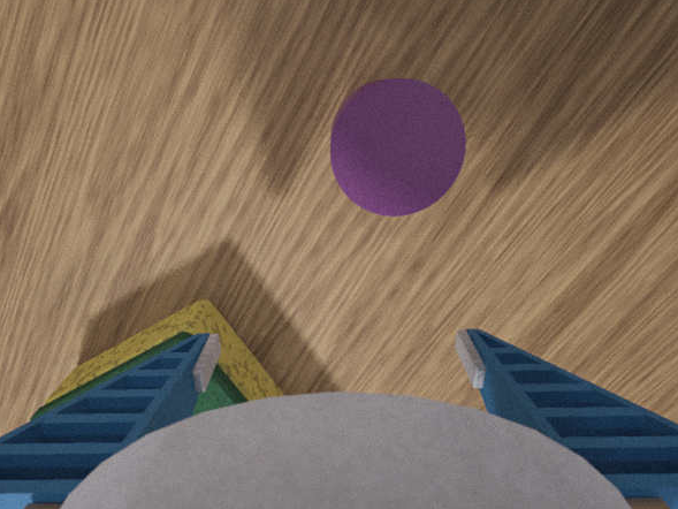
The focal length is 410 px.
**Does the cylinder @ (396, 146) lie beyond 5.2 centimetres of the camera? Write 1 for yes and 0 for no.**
1

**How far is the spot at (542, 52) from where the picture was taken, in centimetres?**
11.5 centimetres

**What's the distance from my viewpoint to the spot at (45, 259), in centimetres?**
13.7 centimetres

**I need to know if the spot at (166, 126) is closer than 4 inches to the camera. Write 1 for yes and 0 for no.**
0

